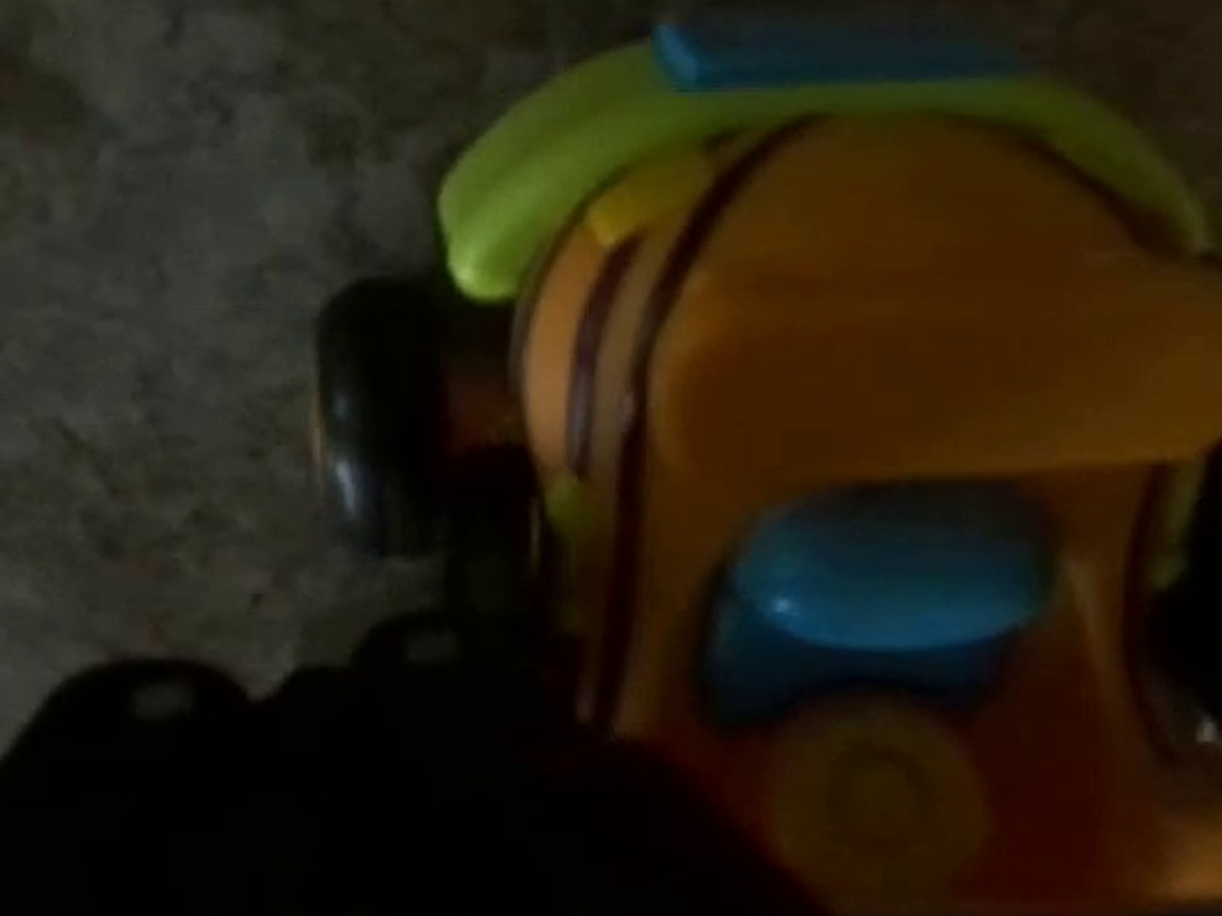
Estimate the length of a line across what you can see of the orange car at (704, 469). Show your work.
Physical size: about 8.0 cm
Edges: (325, 469), (1195, 469)
Size in pixels = 1195 - 325 = 870 px
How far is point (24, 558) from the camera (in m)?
0.189
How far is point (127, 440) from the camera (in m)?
0.185
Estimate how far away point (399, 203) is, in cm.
17.9
